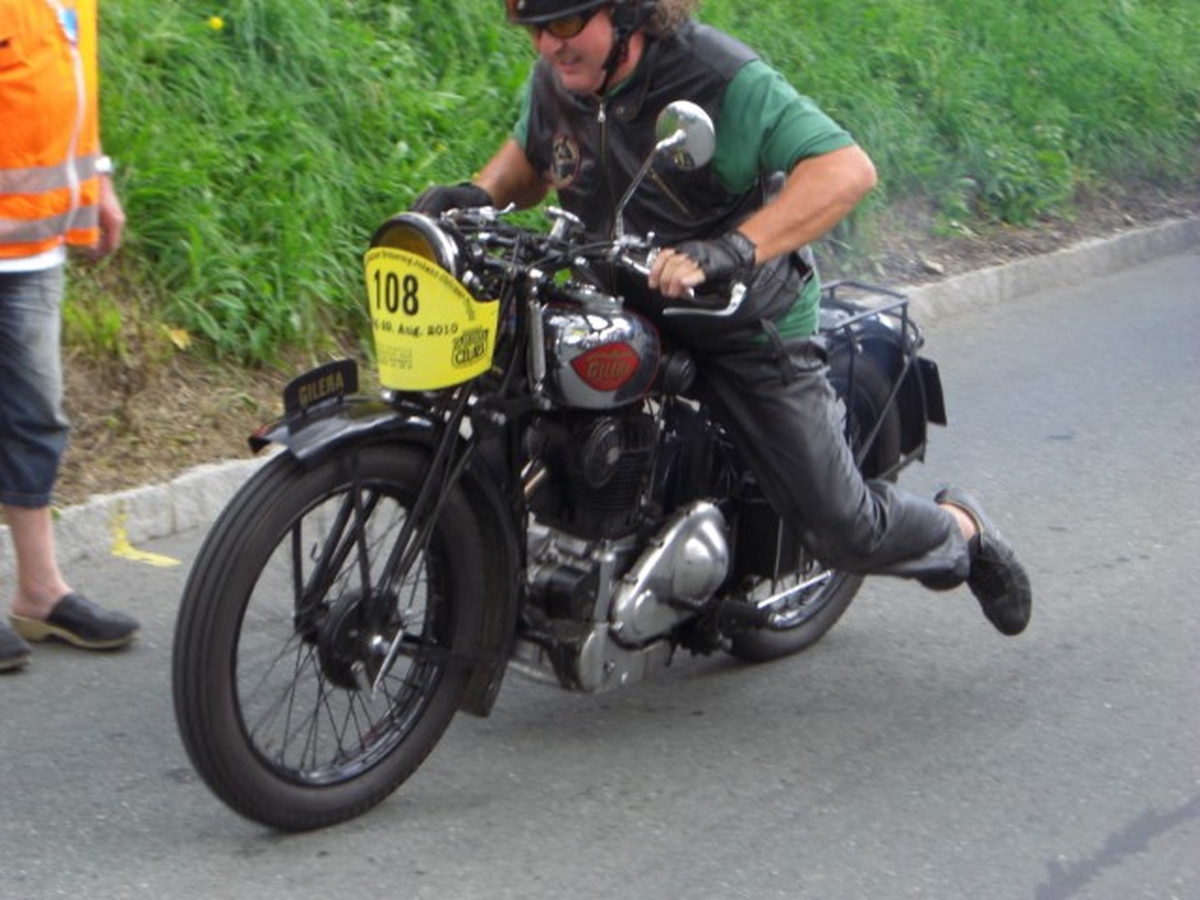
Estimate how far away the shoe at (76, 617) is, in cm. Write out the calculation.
Opposite edges: (14, 616), (138, 633)
True size parallel to the image plane ≈ 25.6 cm
Size in the image = √((138 - 14)² + (633 - 616)²) = 125 px
Focal length ≈ 3250 px
Depth = focal length × true size / size in the image = 3250 × 25.6 / 125 = 665.6 cm
